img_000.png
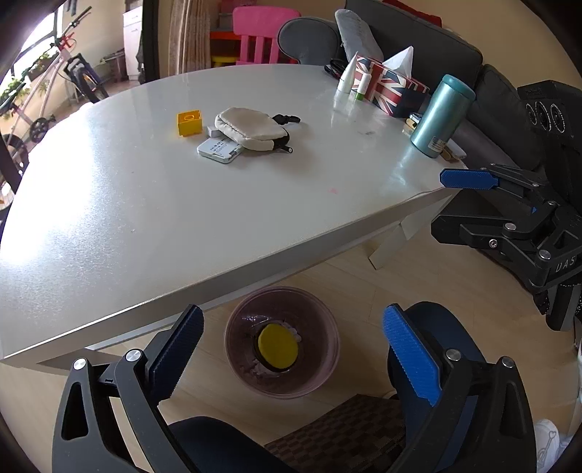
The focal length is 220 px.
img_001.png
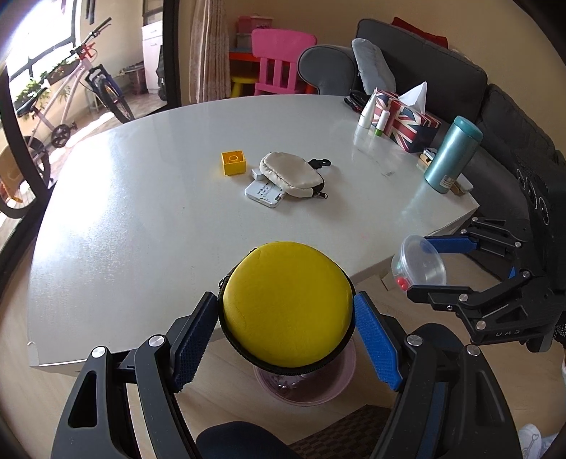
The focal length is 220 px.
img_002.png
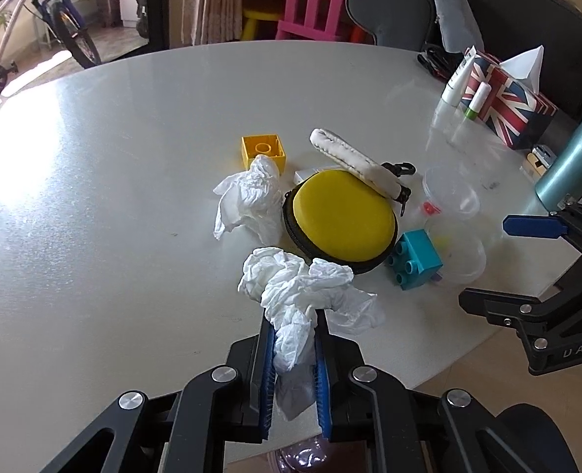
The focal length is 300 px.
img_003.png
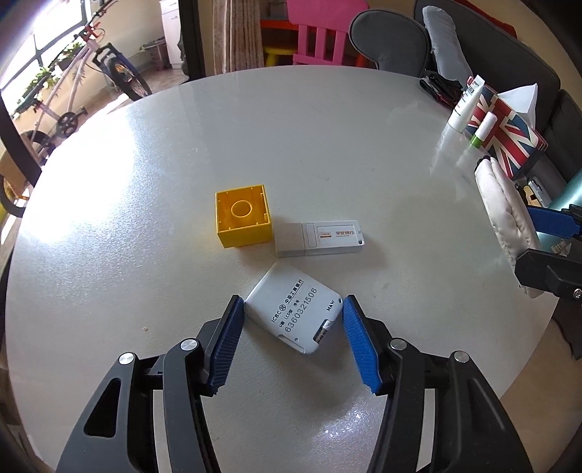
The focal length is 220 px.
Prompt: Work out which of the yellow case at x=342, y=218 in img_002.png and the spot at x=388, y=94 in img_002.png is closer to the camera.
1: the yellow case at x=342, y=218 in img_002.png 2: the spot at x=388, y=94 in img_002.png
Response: 1: the yellow case at x=342, y=218 in img_002.png

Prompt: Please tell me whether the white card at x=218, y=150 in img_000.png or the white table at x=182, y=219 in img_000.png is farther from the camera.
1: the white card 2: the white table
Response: 1: the white card

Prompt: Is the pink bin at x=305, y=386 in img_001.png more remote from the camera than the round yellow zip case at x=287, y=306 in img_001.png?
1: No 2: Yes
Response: 2: Yes

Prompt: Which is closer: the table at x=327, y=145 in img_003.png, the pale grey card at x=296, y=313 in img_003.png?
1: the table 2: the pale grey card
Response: 2: the pale grey card

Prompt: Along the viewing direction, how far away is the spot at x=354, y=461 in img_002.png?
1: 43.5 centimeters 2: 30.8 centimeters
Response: 1: 43.5 centimeters

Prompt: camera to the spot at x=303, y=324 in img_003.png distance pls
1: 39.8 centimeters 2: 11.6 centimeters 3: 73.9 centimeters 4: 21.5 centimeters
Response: 2: 11.6 centimeters

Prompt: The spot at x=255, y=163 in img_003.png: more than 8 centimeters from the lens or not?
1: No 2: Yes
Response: 2: Yes

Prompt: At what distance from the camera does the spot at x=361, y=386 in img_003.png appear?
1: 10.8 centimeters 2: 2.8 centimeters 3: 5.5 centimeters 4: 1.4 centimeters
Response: 1: 10.8 centimeters

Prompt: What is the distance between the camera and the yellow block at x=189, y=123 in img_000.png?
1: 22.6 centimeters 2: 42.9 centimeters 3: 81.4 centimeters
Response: 1: 22.6 centimeters

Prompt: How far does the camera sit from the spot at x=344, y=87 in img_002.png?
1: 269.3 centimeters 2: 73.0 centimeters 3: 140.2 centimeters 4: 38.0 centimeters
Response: 4: 38.0 centimeters

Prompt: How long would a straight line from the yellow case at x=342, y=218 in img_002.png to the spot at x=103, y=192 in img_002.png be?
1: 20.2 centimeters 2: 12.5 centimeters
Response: 1: 20.2 centimeters

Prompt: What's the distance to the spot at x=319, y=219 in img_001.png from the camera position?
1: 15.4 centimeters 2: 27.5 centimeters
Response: 2: 27.5 centimeters

